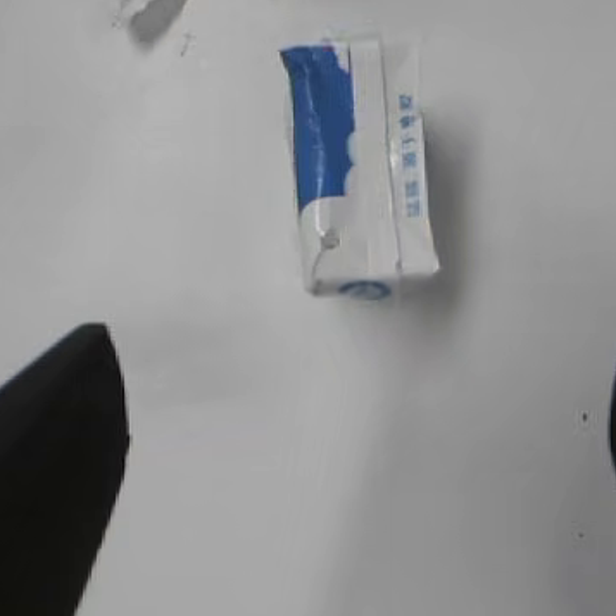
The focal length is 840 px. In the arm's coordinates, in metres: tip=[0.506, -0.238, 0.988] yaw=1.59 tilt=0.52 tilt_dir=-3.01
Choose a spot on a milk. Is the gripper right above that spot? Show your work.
Milk: pixel (358, 169)
Spot straight below the gripper: (398, 327)
Error right in the picture ~ -0.008 m
Error up in the picture ~ 0.044 m
Picture right, in the arm's axes = (cos(yaw), sin(yaw)) = (cos(1.59), sin(1.59)) = (-0.019, 1.000)
Picture up, in the arm's axes = (-sin(yaw), cos(yaw)) = (-1.000, -0.019)
Move = error right * picture right + error up * picture up = -0.008 * (-0.019, 1.000) + 0.044 * (-1.000, -0.019) = (-0.044, -0.009) m
Goal = tip + move = (0.506, -0.238) + (-0.044, -0.009) = (0.462, -0.247) m
Distance to move = sqrt((-0.044)**2 + (-0.009)**2) = 0.045 m
Lined up (within 0.02 m)? 0.045 >= 0.02, so no
